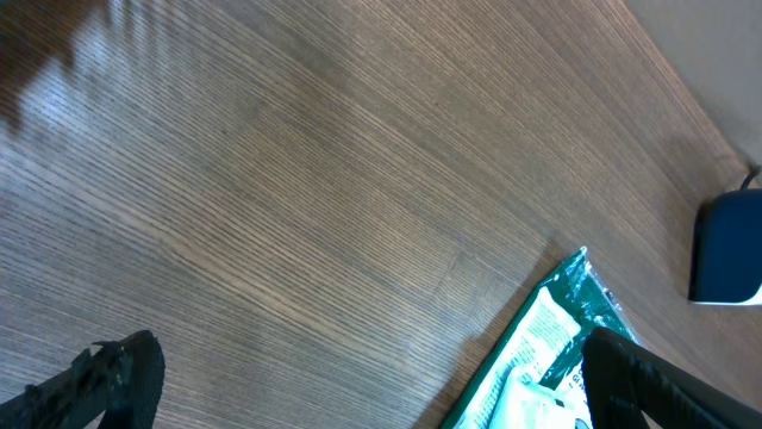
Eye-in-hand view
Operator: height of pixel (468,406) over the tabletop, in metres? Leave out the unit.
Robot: 0.016
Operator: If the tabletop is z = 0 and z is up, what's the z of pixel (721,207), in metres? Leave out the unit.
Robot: 0.020
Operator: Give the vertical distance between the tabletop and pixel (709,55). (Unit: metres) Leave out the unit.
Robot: 0.018
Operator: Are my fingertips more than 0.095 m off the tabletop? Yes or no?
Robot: Yes
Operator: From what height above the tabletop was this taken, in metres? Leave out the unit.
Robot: 0.233
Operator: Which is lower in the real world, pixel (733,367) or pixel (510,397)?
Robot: pixel (733,367)
